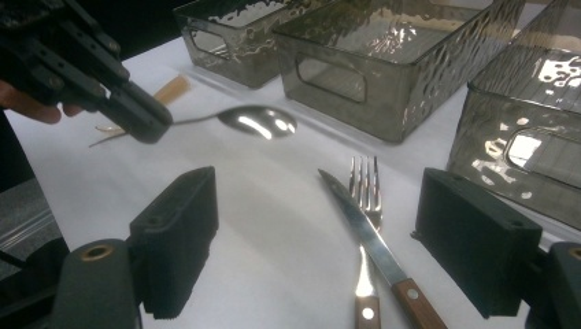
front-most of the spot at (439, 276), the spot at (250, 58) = spot at (439, 276)
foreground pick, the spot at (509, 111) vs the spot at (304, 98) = spot at (509, 111)
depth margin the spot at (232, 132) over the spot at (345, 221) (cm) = 9.7
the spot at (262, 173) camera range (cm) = 26.2
